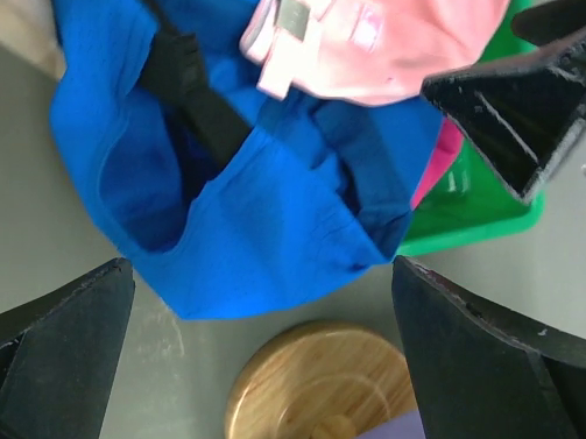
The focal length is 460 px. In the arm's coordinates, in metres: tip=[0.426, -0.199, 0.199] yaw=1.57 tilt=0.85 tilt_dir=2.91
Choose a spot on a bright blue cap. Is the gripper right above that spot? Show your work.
Bright blue cap: at (252, 197)
Where the gripper would land: (234, 249)
Gap right in the image ≈ 0.007 m
Gap up in the image ≈ 0.022 m
Image right, in the arm's axes = (cos(yaw), sin(yaw)) = (cos(1.57), sin(1.57)) = (0.001, 1.000)
Image up, in the arm's axes = (-sin(yaw), cos(yaw)) = (-1.000, 0.001)
Move = gap right · image right + gap up · image up = 0.007 · (0.001, 1.000) + 0.022 · (-1.000, 0.001) = (-0.022, 0.007) m
Target = tip + move = (0.426, -0.199) + (-0.022, 0.007) = (0.404, -0.192) m
Distance to move = √((-0.022)² + 0.007²) = 0.023 m
Lined up (within 0.02 m)? 0.023 ≥ 0.02, so no
